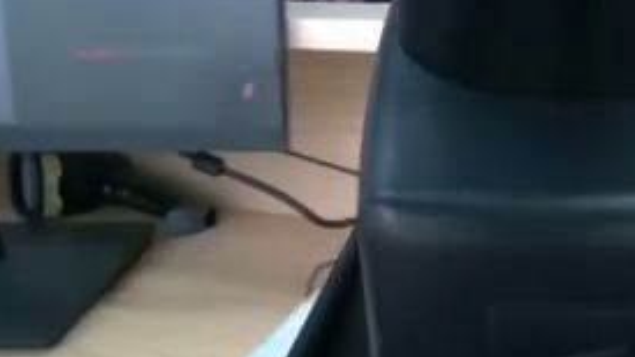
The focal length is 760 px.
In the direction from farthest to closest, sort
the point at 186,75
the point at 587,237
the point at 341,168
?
the point at 341,168
the point at 186,75
the point at 587,237

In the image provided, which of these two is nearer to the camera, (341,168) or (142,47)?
(142,47)

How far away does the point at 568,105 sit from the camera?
0.197 ft

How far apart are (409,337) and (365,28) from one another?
413 mm

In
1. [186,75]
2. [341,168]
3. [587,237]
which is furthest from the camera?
[341,168]

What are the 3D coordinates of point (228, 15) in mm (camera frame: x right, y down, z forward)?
(-50, -95, 483)

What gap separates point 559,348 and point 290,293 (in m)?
0.48

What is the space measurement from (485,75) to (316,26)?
0.42 meters

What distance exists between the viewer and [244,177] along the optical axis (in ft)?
1.98

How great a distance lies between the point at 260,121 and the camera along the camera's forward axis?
1.591ft

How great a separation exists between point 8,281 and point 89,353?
11.1 cm

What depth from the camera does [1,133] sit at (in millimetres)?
519

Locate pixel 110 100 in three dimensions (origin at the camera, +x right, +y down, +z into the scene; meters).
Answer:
(-0.122, -0.045, 0.503)

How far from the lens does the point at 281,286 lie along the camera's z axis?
54.0 centimetres

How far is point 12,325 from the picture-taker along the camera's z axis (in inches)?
19.75

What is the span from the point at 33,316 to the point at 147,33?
188mm

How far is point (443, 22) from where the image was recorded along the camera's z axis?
2.46 inches

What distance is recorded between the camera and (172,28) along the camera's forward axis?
491 millimetres

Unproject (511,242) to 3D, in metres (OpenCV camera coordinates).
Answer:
(0.014, 0.005, 0.053)

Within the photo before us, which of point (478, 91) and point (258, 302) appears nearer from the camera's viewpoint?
point (478, 91)

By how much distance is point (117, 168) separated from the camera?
0.68m

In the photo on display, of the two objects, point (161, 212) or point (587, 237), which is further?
point (161, 212)

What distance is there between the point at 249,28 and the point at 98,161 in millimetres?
254
